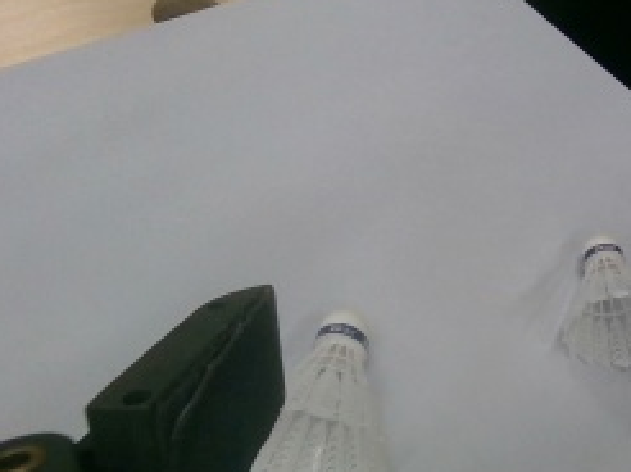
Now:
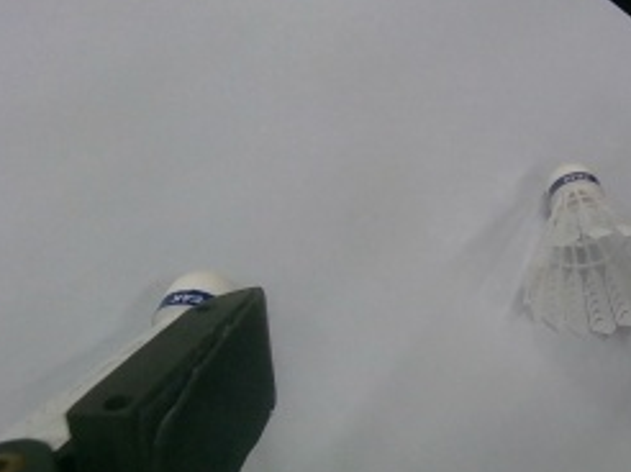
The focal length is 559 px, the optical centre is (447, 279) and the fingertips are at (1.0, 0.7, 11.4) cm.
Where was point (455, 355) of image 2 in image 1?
[510, 378]
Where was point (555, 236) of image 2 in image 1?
[588, 293]
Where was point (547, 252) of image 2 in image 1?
[581, 305]
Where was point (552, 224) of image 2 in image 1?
[585, 283]
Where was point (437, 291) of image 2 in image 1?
[498, 330]
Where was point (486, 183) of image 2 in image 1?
[535, 248]
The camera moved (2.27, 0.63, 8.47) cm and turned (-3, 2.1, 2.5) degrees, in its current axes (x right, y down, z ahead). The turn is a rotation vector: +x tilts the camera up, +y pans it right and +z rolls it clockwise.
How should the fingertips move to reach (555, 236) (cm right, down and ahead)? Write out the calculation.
Same point in image 1: (588, 293)
Lens distortion: small
With the camera's turn undone = (588, 293) rotated by (3, -2.1, -2.5) degrees = (566, 258)
Shift in y = 258 - 236 = 22 px
Pixels from centre = 258 - 279 = -21 px
Depth = (focal length * move down - pixels from centre * move ahead) / shift = (559 * 0.63 - (-21) * 8.47) / 22 = (352.17 - (-177.87)) / 22 = 530.04 / 22 = 24.1 cm
Right of the camera = (x - centre x) * depth / focal length = (555 - 447) * 24.1 / 559 = 4.7 cm
Down from the camera = (y - centre y) * depth / focal length = (236 - 279) * 24.1 / 559 = -1.9 cm
Offset = (right, down, depth) - fingertips = (4.7, -1.9, 24.1) - (1.0, 0.7, 11.4) = (3.7, -2.6, 12.7) cm
Between the fingers? no
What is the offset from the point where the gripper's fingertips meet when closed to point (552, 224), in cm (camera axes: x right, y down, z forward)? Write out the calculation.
Same point in image 1: (585, 283)
Lens distortion: small
With the camera's turn undone = (585, 283) rotated by (3, -2.1, -2.5) degrees = (563, 248)
Shift in y = 248 - 224 = 24 px
Pixels from centre = 248 - 279 = -31 px
Depth = (focal length * move down - pixels from centre * move ahead) / shift = (559 * 0.63 - (-31) * 8.47) / 24 = (352.17 - (-262.57)) / 24 = 614.74 / 24 = 25.6 cm
Right of the camera = (x - centre x) * depth / focal length = (552 - 447) * 25.6 / 559 = 4.8 cm
Down from the camera = (y - centre y) * depth / focal length = (224 - 279) * 25.6 / 559 = -2.5 cm
Offset = (right, down, depth) - fingertips = (4.8, -2.5, 25.6) - (1.0, 0.7, 11.4) = (3.8, -3.2, 14.2) cm
Between the fingers? no
